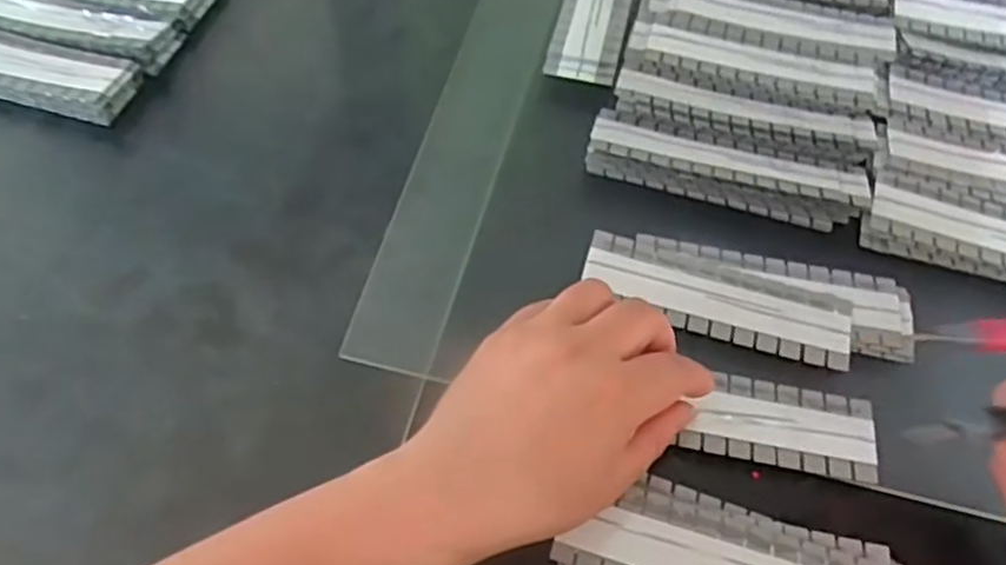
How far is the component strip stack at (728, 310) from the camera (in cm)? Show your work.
Edge pixels: (582, 275), (914, 333)
True span ≈ 16.1 cm
Span in the image = √((914 − 582)² + (333 − 275)²) = 337 px
Focal length ≈ 760 px
Distance from the camera = focal length × true span ÷ span in the image = 760 × 16.1 ÷ 337 = 36.3 cm
